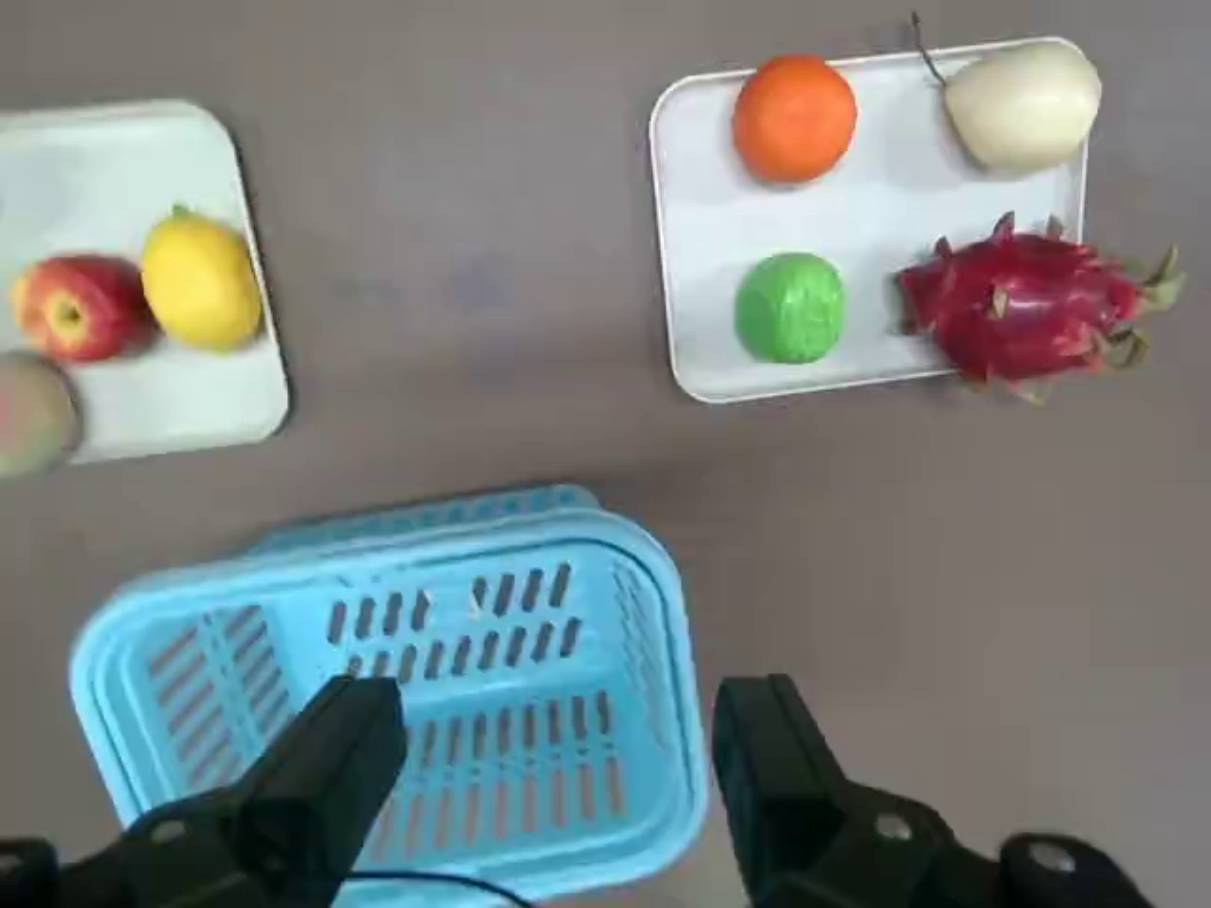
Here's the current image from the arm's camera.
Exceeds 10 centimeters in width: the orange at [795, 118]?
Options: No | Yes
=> No
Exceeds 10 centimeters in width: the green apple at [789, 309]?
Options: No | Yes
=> No
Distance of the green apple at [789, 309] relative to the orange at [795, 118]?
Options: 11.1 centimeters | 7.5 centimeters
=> 11.1 centimeters
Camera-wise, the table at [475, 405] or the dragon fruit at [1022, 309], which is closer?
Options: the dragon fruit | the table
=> the dragon fruit
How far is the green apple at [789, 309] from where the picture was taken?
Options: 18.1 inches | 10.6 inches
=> 18.1 inches
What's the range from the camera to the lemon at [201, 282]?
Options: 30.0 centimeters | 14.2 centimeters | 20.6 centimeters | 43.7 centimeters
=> 43.7 centimeters
